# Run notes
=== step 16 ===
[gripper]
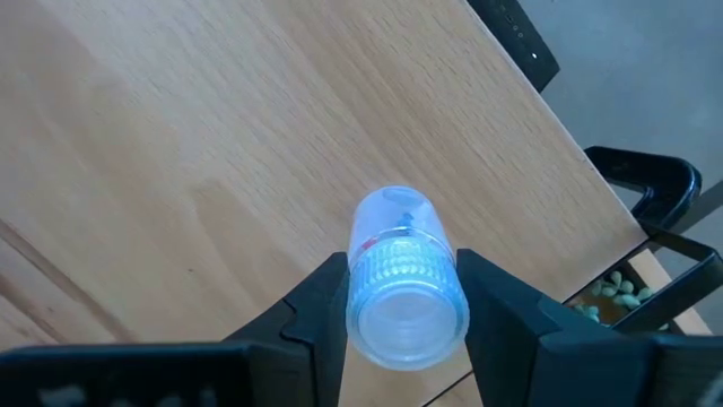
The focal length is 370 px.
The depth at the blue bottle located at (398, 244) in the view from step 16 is 0.09 metres.
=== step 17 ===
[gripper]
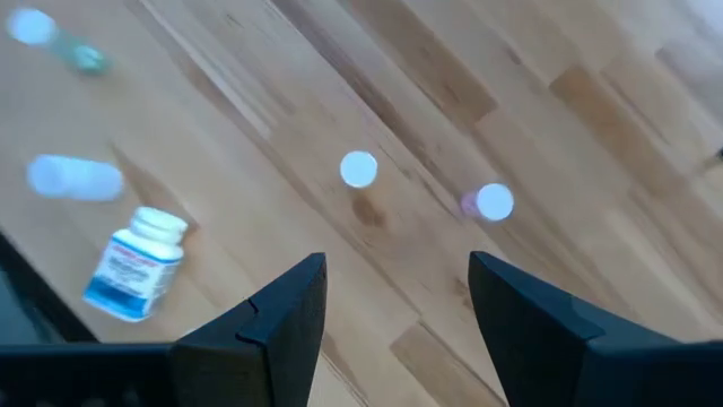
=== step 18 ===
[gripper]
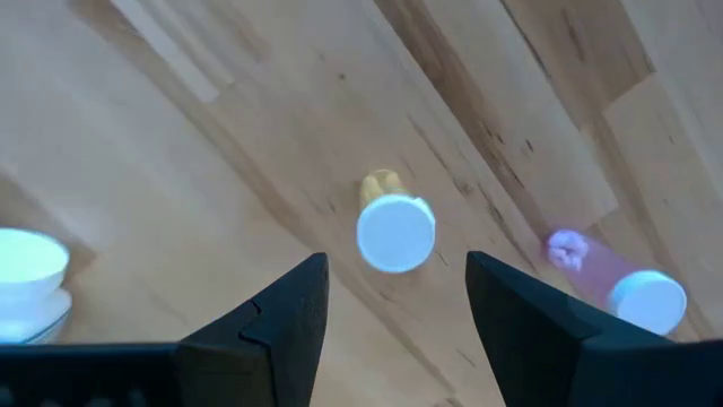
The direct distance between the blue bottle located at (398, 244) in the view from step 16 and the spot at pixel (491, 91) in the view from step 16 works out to 0.08 metres.
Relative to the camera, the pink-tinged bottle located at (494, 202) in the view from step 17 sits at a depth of 0.26 metres.
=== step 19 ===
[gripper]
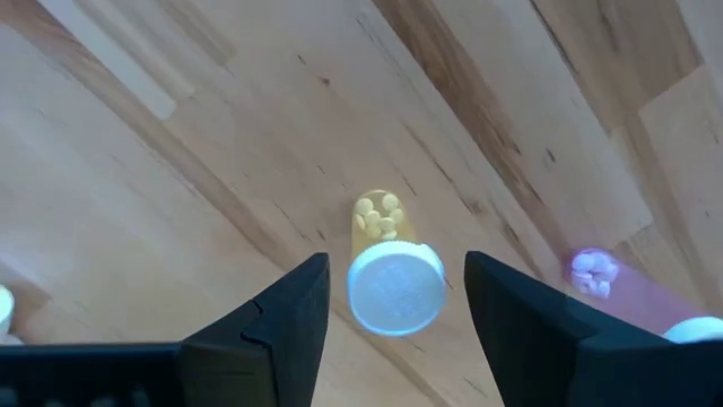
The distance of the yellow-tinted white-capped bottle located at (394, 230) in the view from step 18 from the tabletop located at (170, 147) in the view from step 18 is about 0.12 metres.
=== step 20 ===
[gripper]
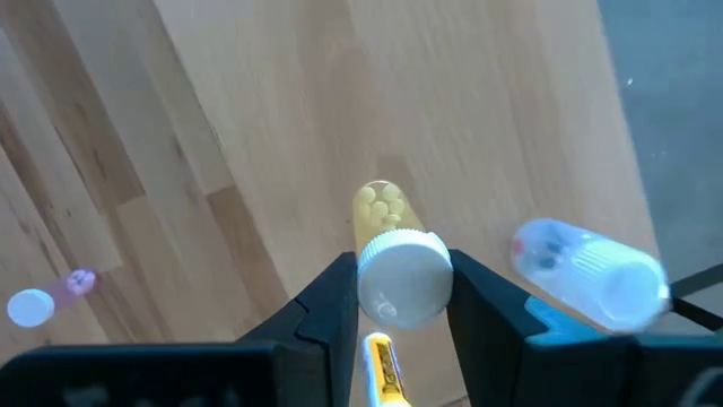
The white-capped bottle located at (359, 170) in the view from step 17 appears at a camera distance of 0.26 metres.
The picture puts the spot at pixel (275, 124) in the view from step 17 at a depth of 0.32 metres.
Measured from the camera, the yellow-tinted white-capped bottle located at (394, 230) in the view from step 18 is 0.12 metres away.
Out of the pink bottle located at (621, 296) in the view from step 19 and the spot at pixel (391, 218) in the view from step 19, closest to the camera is the spot at pixel (391, 218) in the view from step 19.
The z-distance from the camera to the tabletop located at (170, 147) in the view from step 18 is 0.17 metres.
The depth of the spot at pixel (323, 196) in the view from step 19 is 0.15 metres.
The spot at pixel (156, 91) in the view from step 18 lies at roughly 0.16 metres from the camera.
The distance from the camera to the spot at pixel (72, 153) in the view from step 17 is 0.32 metres.
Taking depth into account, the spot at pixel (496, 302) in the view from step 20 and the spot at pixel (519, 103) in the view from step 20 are 0.14 metres apart.
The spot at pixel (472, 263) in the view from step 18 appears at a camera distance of 0.10 metres.
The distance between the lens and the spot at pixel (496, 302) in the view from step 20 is 0.07 metres.
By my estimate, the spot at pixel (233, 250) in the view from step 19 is 0.16 metres from the camera.
